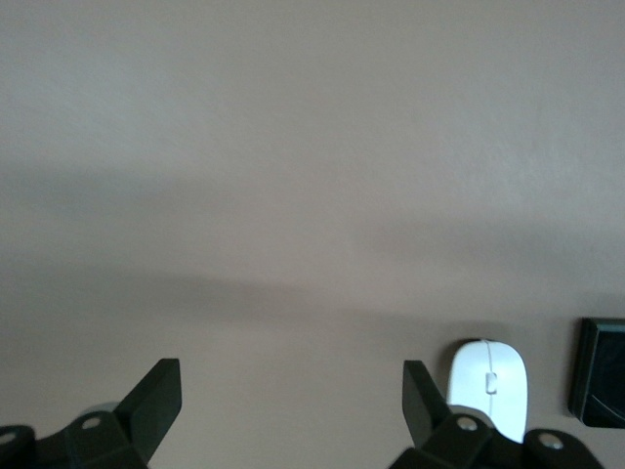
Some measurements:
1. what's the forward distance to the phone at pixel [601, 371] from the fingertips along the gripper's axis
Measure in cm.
about 11.4 centimeters
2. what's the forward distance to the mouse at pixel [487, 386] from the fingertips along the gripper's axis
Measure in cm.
about 10.9 centimeters
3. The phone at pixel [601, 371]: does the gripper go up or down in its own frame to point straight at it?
down
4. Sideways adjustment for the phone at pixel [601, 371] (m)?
right 0.225 meters
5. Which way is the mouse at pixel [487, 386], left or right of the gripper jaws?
right
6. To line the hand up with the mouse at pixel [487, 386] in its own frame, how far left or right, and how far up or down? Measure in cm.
right 13.7 centimeters, down 5.6 centimeters
